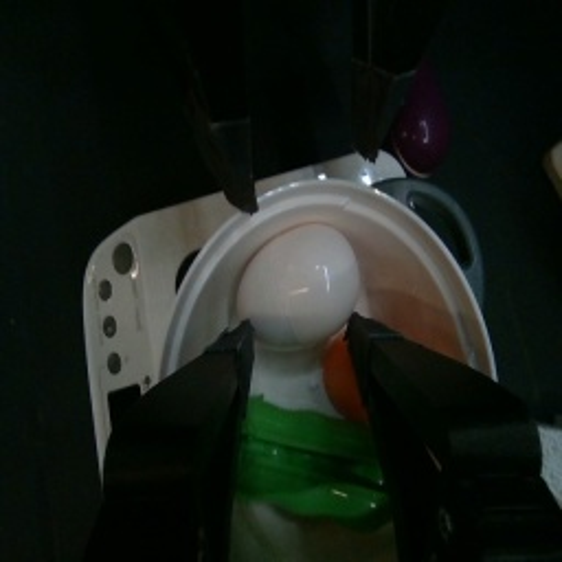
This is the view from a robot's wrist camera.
The surface at [492, 455] lies at roughly 7.0 cm from the camera.
The surface at [429, 429] lies at roughly 7.7 cm from the camera.
The surface at [490, 448] lies at roughly 7.0 cm from the camera.
The surface at [181, 398] lies at roughly 8.3 cm from the camera.
The surface at [503, 475] lies at roughly 7.1 cm from the camera.
The surface at [503, 376] lies at roughly 17.3 cm from the camera.
